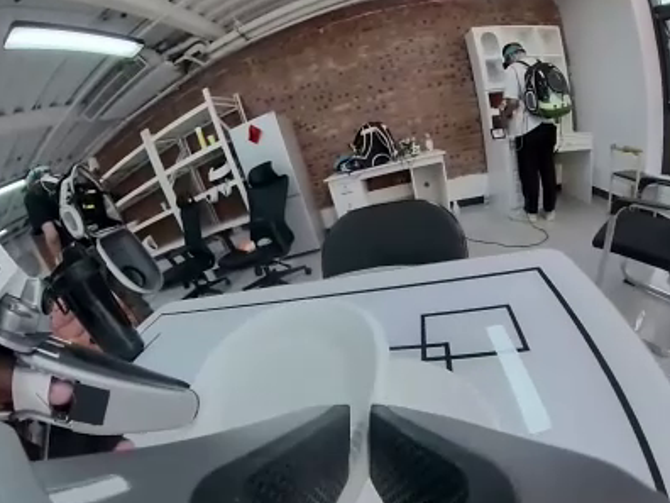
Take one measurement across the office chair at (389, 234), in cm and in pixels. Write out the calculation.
Actual span ≈ 40.3 cm
Edge pixels: (323, 243), (459, 225)
Span in pixels = √((459 − 323)² + (243 − 225)²) = 137 px
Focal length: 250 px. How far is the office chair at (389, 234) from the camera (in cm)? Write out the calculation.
Distance = focal length × actual span ÷ span in pixels = 250 × 40.3 ÷ 137 = 73.5 cm
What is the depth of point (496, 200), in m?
2.538
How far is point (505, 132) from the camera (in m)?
2.076
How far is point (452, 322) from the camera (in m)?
0.252
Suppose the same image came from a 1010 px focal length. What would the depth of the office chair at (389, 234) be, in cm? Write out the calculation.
Distance = focal length × actual span ÷ span in pixels = 1010 × 40.3 ÷ 137 = 297.1 cm
